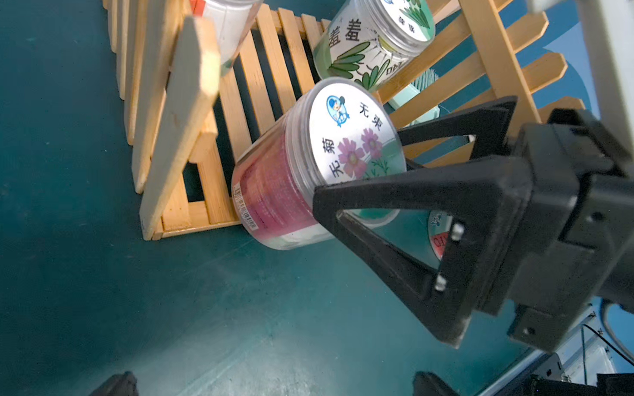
Operator: Say the depth of the surface at 606,205. (Unit: inches)
Robot: roughly 3.9 inches
Operator: When you look at this picture and think about how far things are from the camera, which would you say is nearer, the surface at 318,271 or the surface at 285,206?
Robot: the surface at 285,206
Operator: How far from the camera would you say the seed container at 313,162 is (inches)?
Robot: roughly 5.7 inches
Operator: Give me the direct distance from the surface at 128,244 to the surface at 285,206. (Unit: inches)
Robot: roughly 4.5 inches
